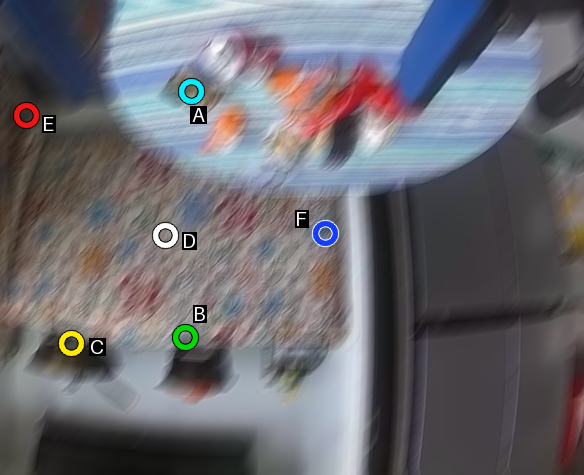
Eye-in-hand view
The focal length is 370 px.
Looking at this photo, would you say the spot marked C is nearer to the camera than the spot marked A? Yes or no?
no

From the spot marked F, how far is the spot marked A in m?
0.620 metres

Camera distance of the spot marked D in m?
It's about 0.942 metres away.

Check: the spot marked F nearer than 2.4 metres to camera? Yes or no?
yes

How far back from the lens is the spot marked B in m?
Somewhere near 0.892 metres.

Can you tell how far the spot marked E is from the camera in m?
I'd say 0.852 metres.

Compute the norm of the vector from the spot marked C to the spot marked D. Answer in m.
Estimated: 0.512 metres.

